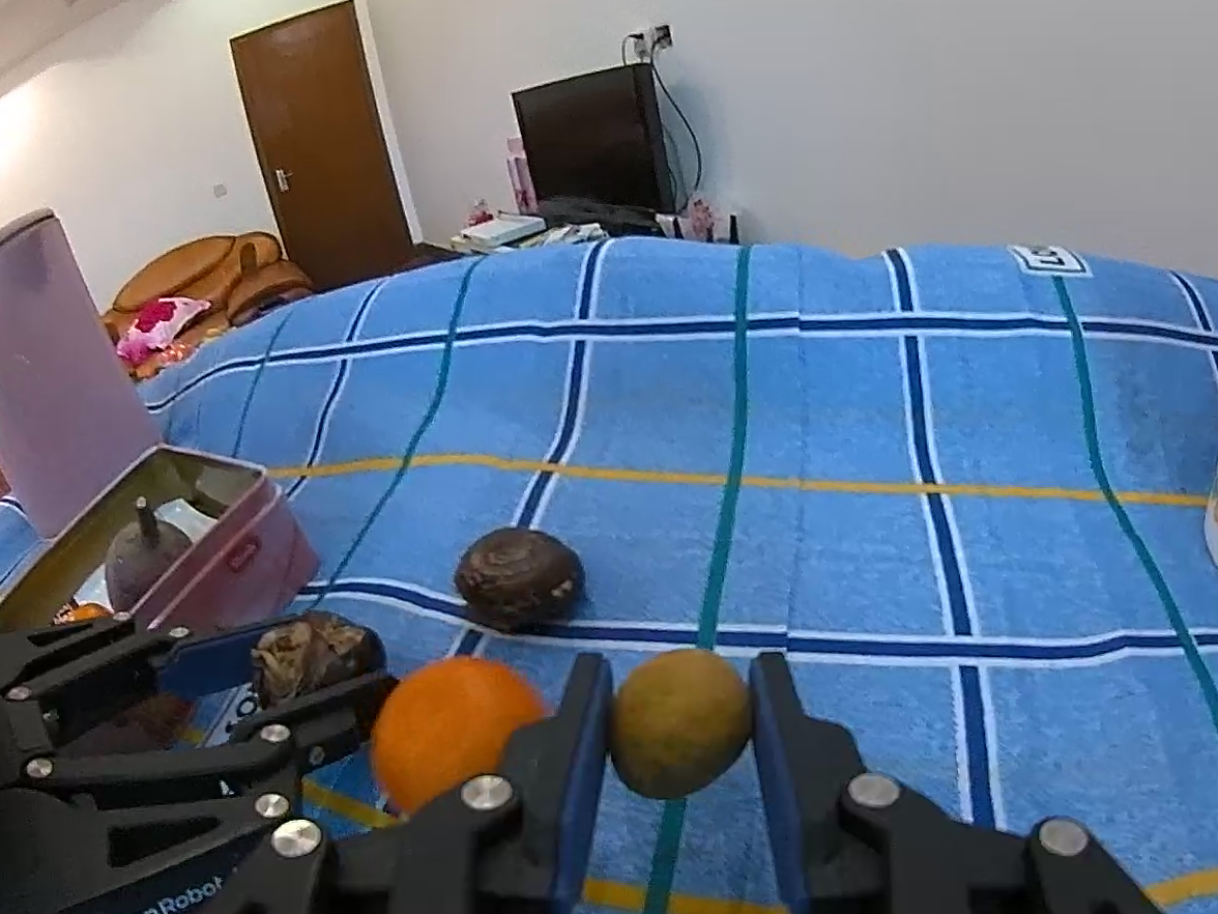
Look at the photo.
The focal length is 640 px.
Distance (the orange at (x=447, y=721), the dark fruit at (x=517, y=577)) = 6.4 cm
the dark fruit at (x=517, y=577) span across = 4.0 cm
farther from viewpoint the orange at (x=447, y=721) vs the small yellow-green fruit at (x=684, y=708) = the orange
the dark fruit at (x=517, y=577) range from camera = 19.0 cm
